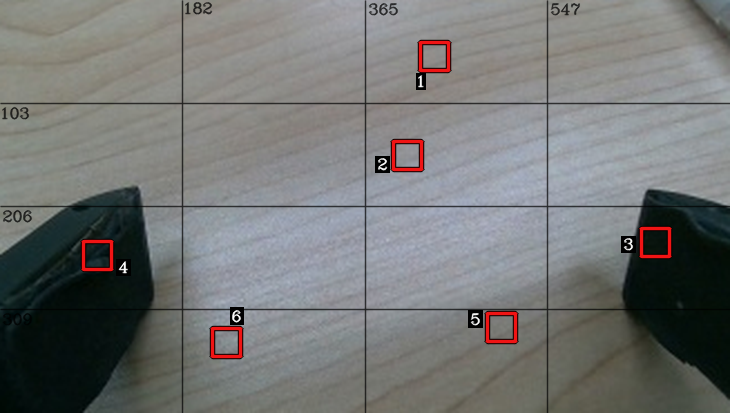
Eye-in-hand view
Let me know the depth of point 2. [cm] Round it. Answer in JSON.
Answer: {"value_cm": 11}
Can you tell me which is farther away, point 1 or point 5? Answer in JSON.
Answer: {"value": "point 1"}
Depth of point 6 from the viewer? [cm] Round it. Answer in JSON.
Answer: {"value_cm": 9}
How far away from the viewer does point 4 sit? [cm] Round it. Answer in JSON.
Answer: {"value_cm": 7}
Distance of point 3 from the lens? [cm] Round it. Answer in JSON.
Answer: {"value_cm": 8}
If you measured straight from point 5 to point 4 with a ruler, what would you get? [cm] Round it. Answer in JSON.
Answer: {"value_cm": 7}
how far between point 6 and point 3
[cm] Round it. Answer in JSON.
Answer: {"value_cm": 8}
